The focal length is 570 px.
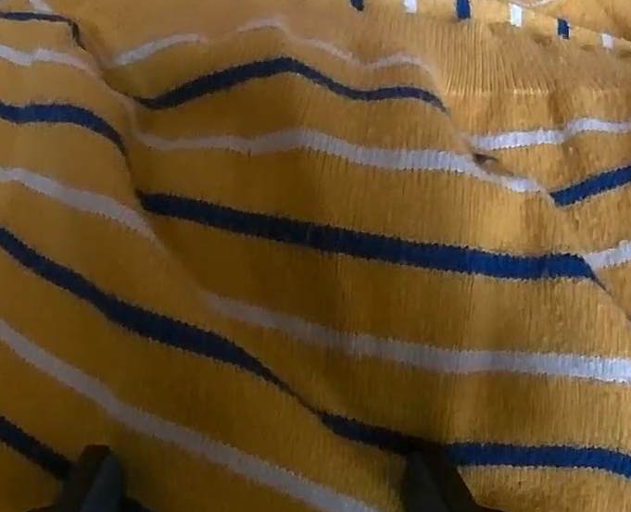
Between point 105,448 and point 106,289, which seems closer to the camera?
point 105,448

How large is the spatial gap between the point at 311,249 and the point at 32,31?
13.6cm

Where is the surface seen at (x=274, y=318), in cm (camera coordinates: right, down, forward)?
(-0.9, 1.3, 12.2)

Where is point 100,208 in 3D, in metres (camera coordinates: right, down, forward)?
(-0.052, -0.012, 0.130)

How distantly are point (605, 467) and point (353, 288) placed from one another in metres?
0.065

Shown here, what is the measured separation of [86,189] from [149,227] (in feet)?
0.069

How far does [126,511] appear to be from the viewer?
0.105 metres

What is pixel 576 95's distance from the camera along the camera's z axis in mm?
157

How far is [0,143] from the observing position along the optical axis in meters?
0.148

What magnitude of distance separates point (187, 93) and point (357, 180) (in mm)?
59

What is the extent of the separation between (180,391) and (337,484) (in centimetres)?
3.7

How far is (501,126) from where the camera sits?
0.512 feet

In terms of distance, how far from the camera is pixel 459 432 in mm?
107

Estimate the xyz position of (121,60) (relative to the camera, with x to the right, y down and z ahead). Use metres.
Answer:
(-0.061, -0.064, 0.168)

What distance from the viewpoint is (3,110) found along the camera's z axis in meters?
0.154

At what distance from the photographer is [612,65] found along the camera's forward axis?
0.174 meters

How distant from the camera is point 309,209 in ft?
0.407

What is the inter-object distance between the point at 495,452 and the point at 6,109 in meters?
0.164

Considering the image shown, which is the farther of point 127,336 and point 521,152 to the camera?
point 521,152

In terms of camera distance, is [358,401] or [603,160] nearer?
[358,401]

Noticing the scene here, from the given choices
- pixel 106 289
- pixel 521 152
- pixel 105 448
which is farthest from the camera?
pixel 521 152

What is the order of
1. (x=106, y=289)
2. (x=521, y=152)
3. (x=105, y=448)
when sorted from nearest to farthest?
1. (x=105, y=448)
2. (x=106, y=289)
3. (x=521, y=152)

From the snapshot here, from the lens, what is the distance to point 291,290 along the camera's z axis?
122mm
